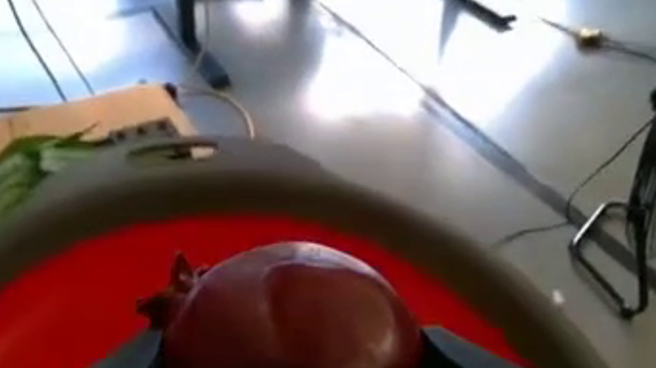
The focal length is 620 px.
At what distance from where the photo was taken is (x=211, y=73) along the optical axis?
7.901ft

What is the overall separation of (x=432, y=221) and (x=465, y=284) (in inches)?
0.87

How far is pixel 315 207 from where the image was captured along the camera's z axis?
0.21 meters

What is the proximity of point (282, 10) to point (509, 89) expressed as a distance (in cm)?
108.0

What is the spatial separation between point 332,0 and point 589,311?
1.96m

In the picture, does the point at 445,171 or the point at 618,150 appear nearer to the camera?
the point at 445,171

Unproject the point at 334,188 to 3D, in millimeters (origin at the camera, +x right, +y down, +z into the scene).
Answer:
(2, 2, 210)

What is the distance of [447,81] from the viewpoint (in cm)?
251.8

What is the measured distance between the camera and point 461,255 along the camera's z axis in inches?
7.59

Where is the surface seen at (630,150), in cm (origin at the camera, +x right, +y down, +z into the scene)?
(98.7, -10.3, 224.0)

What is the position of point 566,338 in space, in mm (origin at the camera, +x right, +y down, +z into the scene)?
(62, 41, 170)

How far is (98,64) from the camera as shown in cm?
242.3

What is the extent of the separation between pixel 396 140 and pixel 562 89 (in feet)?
2.51

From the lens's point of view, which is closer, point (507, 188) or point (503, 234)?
point (503, 234)

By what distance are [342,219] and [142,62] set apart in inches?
95.31

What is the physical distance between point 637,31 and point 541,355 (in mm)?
3164

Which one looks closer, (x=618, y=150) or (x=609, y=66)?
(x=618, y=150)

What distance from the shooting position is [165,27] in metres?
2.71

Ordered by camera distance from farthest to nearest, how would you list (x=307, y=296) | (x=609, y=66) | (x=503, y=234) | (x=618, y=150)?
1. (x=609, y=66)
2. (x=618, y=150)
3. (x=503, y=234)
4. (x=307, y=296)

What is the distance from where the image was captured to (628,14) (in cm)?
311.4

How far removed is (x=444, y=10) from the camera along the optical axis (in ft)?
10.02

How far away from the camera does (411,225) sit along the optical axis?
0.661 feet

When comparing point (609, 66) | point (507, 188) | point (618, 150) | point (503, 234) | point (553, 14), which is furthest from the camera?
point (553, 14)
